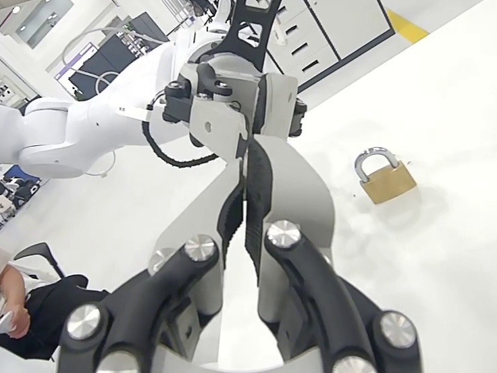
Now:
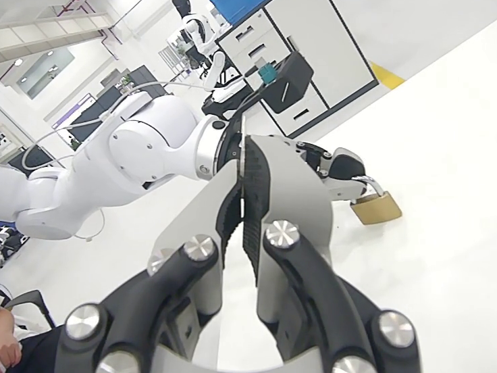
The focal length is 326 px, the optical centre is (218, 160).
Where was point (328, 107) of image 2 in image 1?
[339, 58]
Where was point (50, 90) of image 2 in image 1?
[51, 39]
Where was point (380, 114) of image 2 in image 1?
[402, 70]
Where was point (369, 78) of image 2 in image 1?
[385, 27]
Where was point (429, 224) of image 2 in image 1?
[456, 201]
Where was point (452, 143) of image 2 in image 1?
[487, 107]
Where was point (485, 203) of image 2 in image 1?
out of view
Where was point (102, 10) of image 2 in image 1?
out of view
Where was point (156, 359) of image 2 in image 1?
on the gripper
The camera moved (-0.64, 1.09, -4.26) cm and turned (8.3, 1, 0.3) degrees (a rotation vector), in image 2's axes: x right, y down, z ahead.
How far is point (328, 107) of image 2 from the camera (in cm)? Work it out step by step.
In image 1: (339, 58)
Lens distortion: small
With the camera's turn undone = (339, 58) rotated by (-8.3, -1, -0.3) degrees = (328, 108)
Shift in y = 108 - 107 = 1 px, too small to triangulate
Depth ≈ 210.2 cm
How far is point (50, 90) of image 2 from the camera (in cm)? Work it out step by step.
In image 1: (51, 39)
Lens distortion: small
With the camera's turn undone = (51, 39) rotated by (-8.3, -1, -0.3) degrees = (50, 90)
Shift in x = 50 - 50 = 0 px, too small to triangulate
Depth ≈ 555.6 cm
